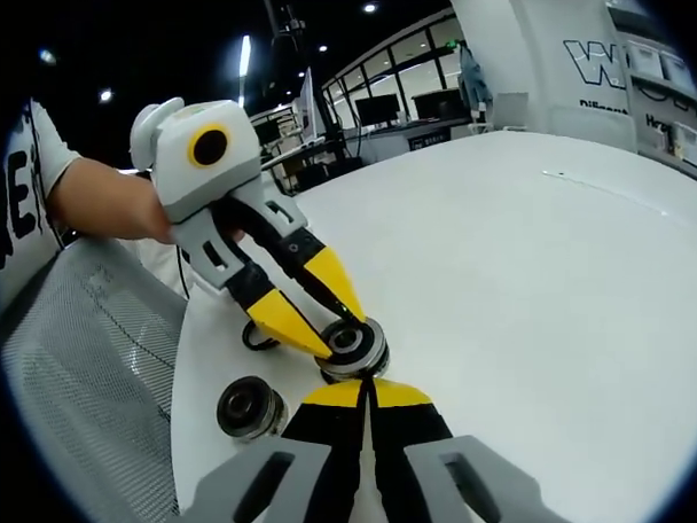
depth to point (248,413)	10.5 centimeters
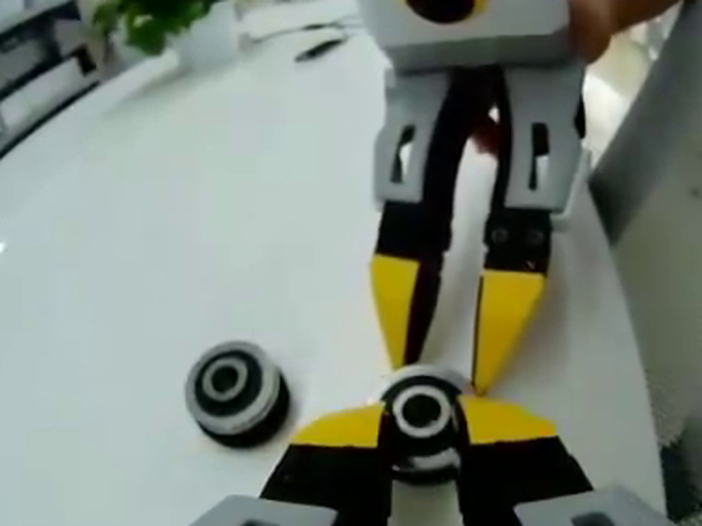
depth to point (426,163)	14.7 centimeters
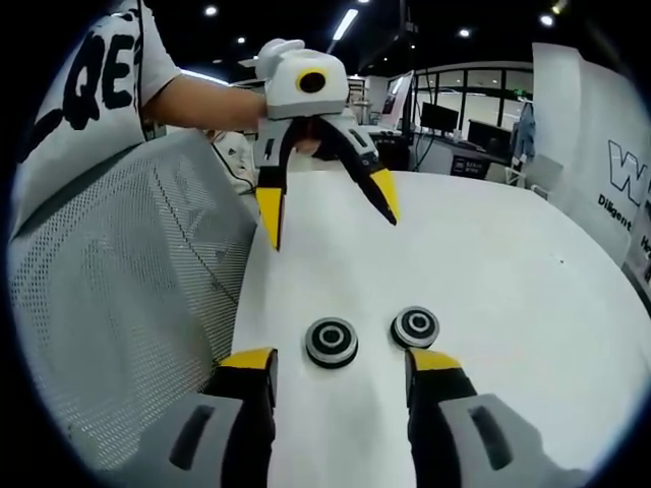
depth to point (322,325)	17.0 centimeters
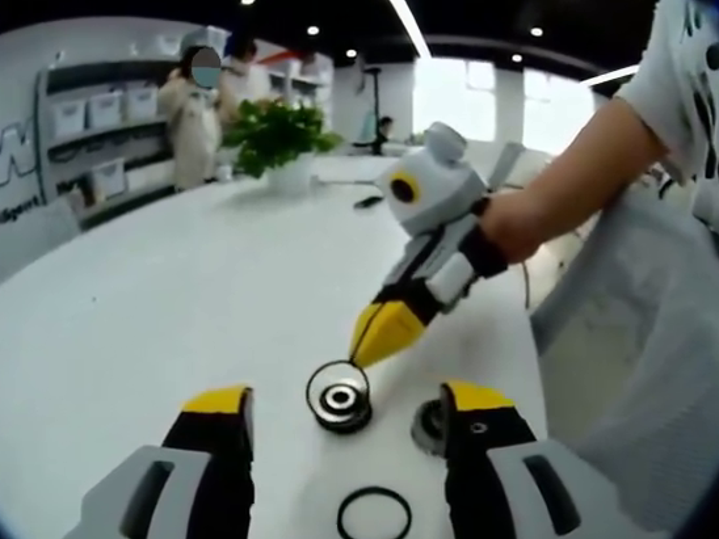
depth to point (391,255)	43.5 centimeters
